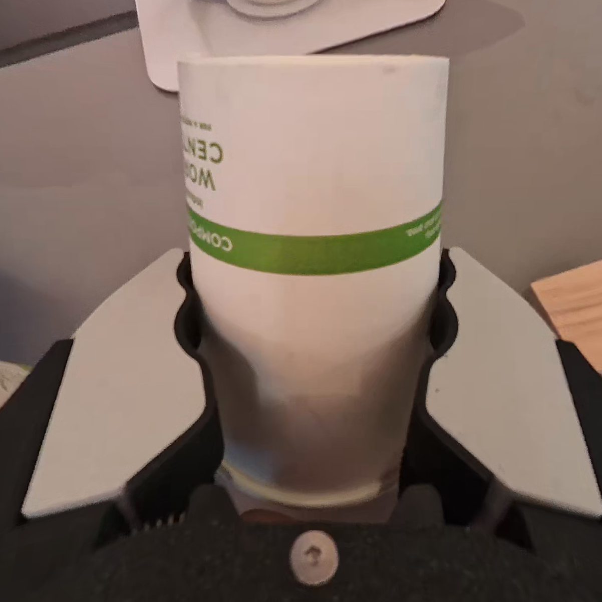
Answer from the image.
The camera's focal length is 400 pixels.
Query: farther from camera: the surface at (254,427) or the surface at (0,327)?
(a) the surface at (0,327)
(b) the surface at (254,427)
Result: a
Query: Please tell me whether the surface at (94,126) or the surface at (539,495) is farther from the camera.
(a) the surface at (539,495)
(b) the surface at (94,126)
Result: b
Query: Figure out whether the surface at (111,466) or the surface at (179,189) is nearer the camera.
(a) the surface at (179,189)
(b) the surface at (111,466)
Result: b
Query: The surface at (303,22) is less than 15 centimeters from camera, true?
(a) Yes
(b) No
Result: b
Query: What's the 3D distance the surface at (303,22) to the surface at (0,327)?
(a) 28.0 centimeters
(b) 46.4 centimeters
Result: a
